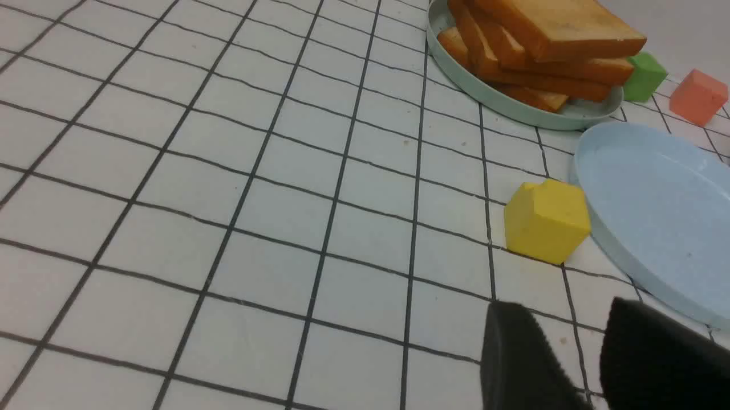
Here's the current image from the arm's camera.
Let me know the depth of the surface at (332, 316).
25.0 cm

How much farther away does the surface at (374, 333) sit than the surface at (708, 387)?
16.3 cm

Depth estimate for the surface at (554, 84), please.
42.3 cm

Can you tell how much farther the camera is from the surface at (625, 144) than from the surface at (363, 231)?
13.7 cm

What's the depth of the surface at (8, 142) in this frame?
26.5 cm

